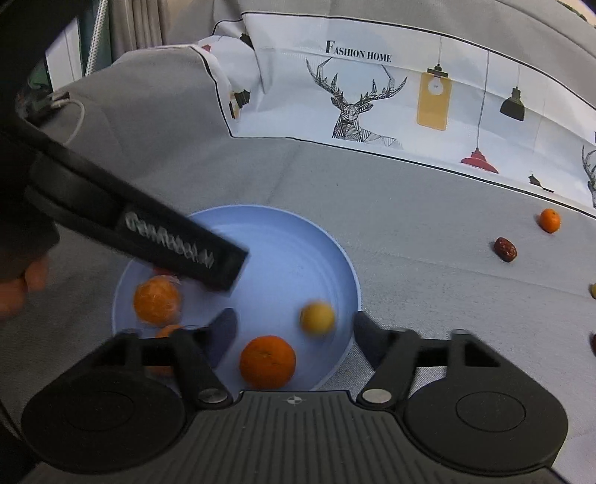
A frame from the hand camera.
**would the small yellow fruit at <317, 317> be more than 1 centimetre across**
Yes

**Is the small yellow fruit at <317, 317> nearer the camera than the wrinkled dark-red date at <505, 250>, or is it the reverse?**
The small yellow fruit

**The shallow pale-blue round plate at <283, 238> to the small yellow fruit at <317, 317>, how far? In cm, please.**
9.3 centimetres

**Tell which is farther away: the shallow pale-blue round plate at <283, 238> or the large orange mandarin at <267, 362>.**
The shallow pale-blue round plate

